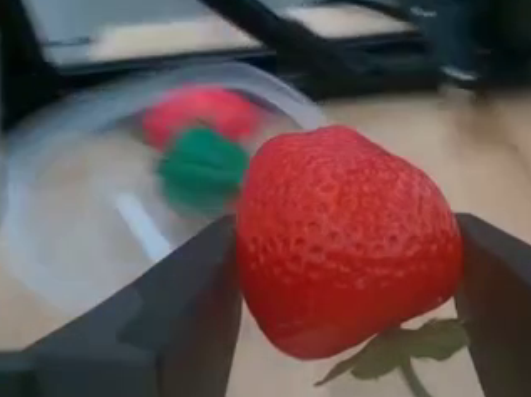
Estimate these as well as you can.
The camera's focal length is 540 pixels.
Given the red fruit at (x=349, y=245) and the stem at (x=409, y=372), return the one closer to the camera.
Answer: The red fruit
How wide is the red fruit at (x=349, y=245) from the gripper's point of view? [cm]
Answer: Approx. 3.6 cm
